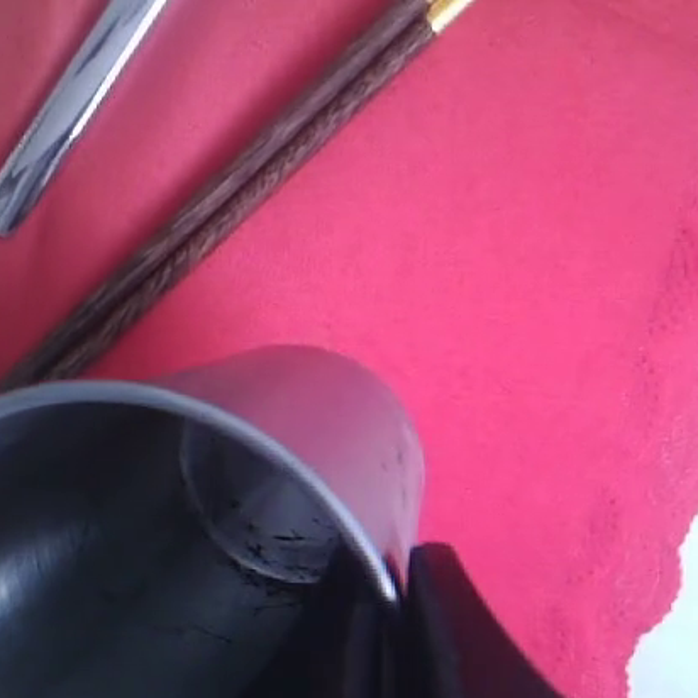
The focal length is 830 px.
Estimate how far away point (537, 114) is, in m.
0.217
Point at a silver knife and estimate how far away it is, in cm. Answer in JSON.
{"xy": [70, 110], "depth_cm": 20.8}
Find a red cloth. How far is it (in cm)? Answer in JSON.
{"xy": [612, 256], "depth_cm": 22.3}
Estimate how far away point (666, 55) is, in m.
0.217
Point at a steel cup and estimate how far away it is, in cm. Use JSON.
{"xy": [121, 575], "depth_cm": 15.0}
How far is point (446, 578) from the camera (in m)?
0.104
